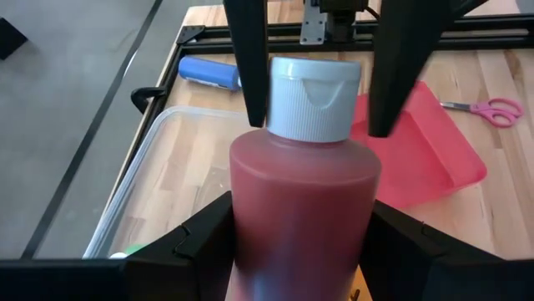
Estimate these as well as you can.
### What gripper opening do I need for the white flip cap? Roughly is fine. Reply in plain English.
It's about 1 inch across.

### I want to know how far the pink-red paint bottle at (304,201) is from the camera. Roughly is fine. Reply in plain English.
Estimated at 3 inches.

### Need the closer of the blue bottle at (209,73) and the white flip cap to the camera. Reply in plain English.
The white flip cap, by the look of it.

